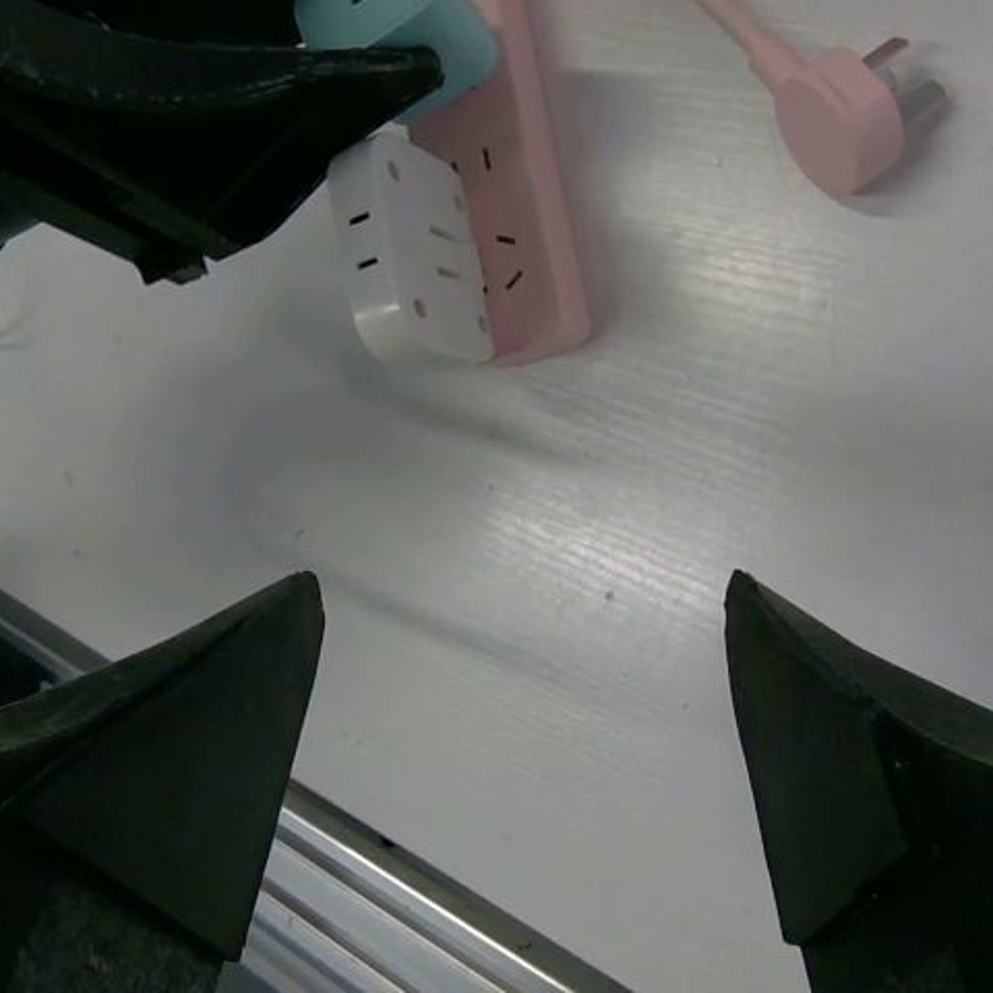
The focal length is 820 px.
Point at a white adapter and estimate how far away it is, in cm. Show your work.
Position in the image: (400, 205)
Opposite edges: (386, 135), (431, 363)
Size in the image = √((431 - 386)² + (363 - 135)²) = 232 px
Actual size ≈ 6.6 cm
Distance from the camera = focal length × actual size / size in the image = 820 × 6.6 / 232 = 23.3 cm
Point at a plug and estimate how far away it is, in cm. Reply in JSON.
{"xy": [836, 108], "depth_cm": 21.0}
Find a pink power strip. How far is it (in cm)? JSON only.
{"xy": [497, 135], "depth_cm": 26.7}
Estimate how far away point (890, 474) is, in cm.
24.3
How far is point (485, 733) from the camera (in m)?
0.32
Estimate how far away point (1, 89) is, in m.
0.17
